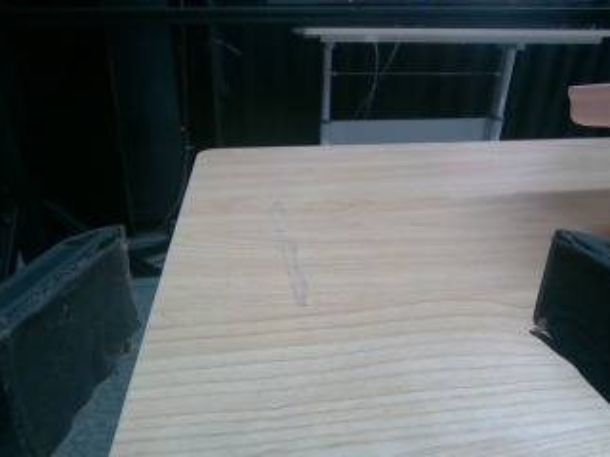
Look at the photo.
(1) Which object, the point at column 357, row 440 or the point at column 551, row 105, has more distance to the camera?
Solution: The point at column 551, row 105
(2) How far off is the point at column 262, row 52 from whoever took this picture in metres?
Solution: 0.999 meters
(3) Determine whether the point at column 273, row 398 is positioned farther from the camera than the point at column 143, row 126.
Solution: Nope
(4) How far does the camera sit from the point at column 414, row 425 in metres?
Solution: 0.159 meters
(5) The point at column 551, row 105 and the point at column 357, row 440: distance in metres?
Solution: 1.317 meters
